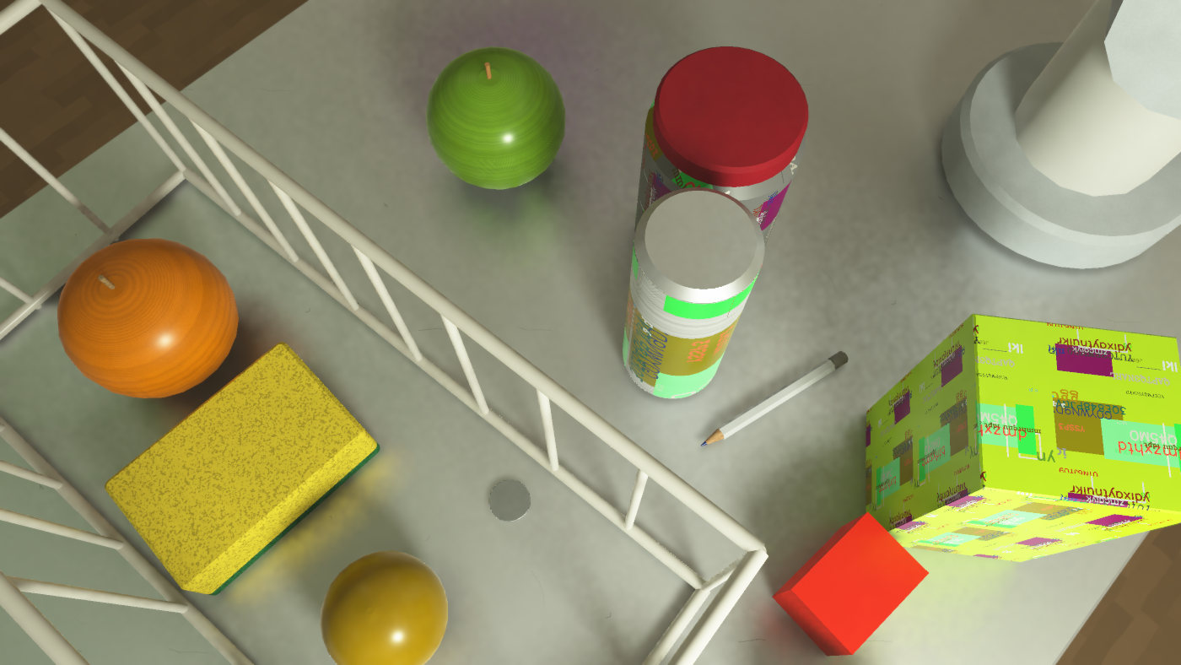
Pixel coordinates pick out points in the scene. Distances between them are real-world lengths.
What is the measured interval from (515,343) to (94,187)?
0.274 meters

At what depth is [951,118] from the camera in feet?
1.645

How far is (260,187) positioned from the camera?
1.635 feet

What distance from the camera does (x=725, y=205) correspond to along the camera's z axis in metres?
0.340

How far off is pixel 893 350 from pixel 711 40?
233 mm

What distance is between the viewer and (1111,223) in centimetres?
45.1

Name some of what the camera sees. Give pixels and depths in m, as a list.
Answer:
- block (850, 586): 0.373 m
- jar (725, 131): 0.370 m

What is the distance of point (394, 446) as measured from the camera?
439 mm

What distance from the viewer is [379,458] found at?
437 millimetres

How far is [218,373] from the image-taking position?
454 mm

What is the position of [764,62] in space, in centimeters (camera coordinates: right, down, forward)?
(8.0, -12.5, 38.4)

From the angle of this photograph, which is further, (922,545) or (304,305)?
(304,305)

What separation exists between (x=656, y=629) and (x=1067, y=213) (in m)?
0.313

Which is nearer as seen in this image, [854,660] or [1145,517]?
[1145,517]

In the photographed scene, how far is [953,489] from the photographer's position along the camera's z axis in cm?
32.0

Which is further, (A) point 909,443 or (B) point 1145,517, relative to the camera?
(A) point 909,443

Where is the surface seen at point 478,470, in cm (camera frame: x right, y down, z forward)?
(-5.8, 7.2, 43.5)

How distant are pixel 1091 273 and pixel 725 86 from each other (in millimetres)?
259
